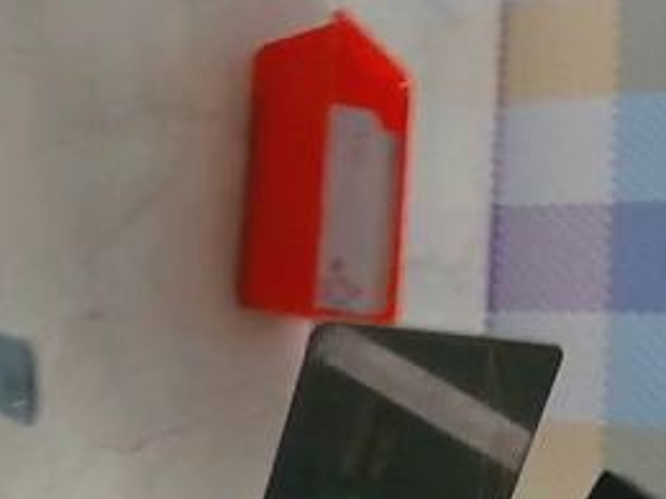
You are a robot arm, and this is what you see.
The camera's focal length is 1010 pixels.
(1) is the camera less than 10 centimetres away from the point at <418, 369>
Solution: Nope
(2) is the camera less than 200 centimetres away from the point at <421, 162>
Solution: Yep
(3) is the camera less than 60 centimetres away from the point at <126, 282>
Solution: Yep
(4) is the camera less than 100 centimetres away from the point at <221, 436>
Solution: Yep
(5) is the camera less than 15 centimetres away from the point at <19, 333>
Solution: Nope
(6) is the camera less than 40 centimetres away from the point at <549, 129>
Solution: Nope
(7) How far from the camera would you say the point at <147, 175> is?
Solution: 36.1 centimetres
